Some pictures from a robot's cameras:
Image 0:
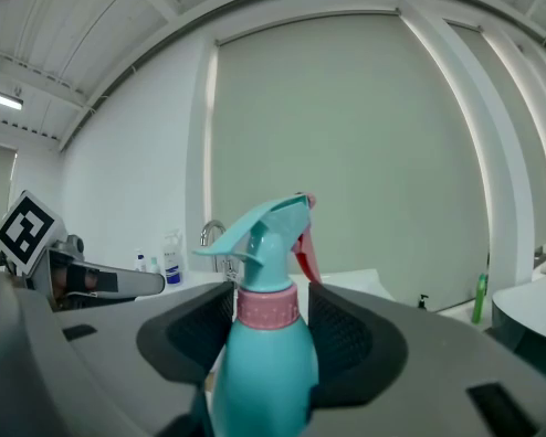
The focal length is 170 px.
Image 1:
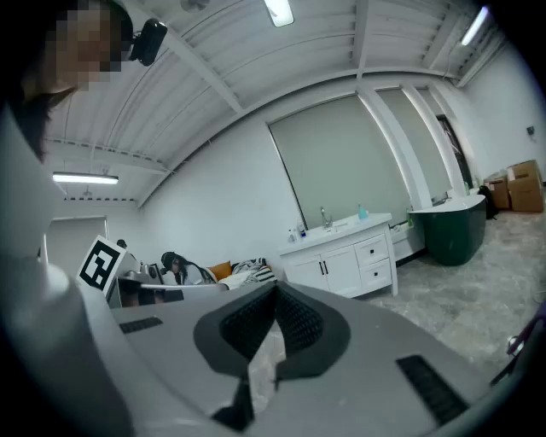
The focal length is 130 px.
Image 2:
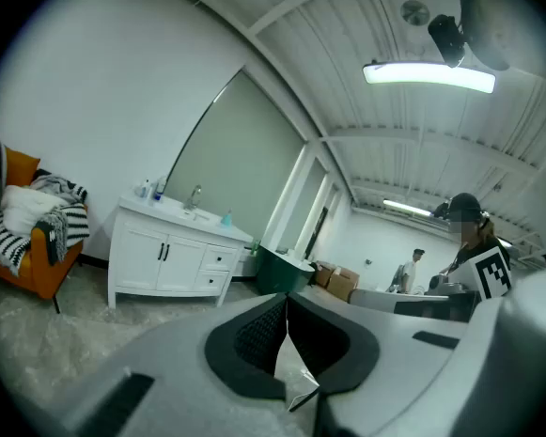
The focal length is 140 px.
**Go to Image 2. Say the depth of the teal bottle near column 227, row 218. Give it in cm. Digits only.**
149.2

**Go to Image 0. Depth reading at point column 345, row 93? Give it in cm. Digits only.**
72.3

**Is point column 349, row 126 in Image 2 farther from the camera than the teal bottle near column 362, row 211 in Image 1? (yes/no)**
Yes

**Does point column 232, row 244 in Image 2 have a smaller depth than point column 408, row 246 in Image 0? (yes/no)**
No

